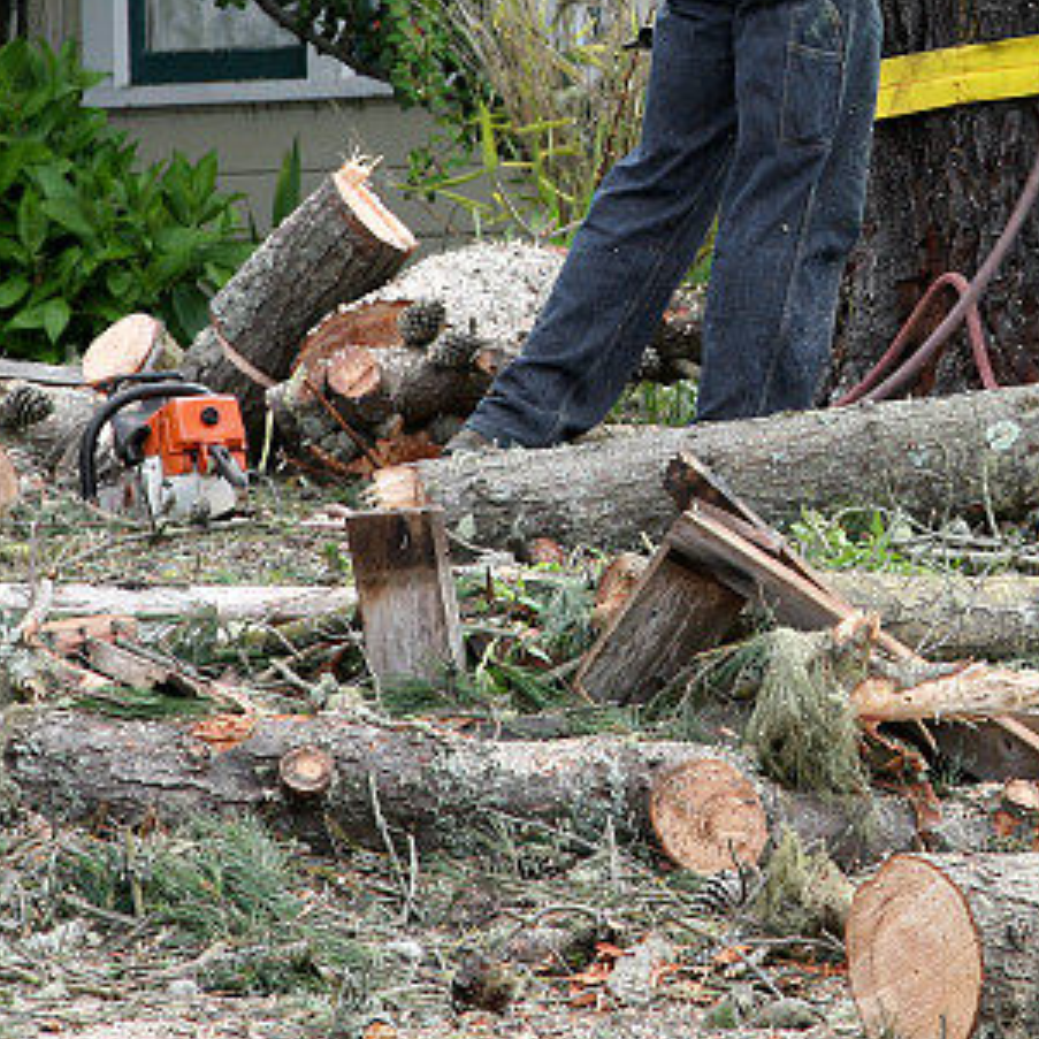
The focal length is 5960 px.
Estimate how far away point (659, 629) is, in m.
7.91
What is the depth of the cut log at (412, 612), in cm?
814.1
